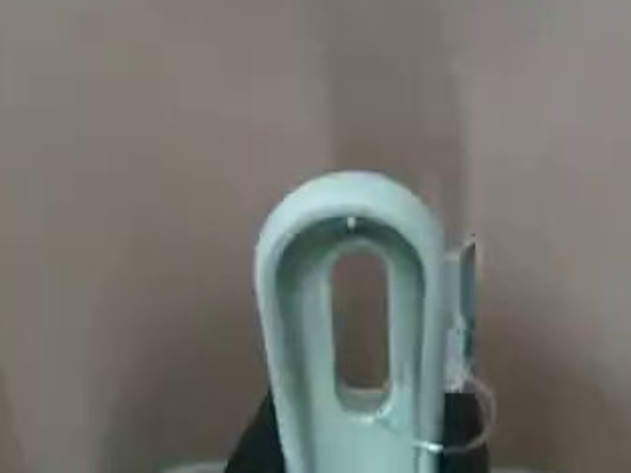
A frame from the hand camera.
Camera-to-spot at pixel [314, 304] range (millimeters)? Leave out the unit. 132
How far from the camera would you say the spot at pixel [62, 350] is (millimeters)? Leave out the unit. 309
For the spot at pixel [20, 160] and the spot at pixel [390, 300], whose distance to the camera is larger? spot at pixel [20, 160]
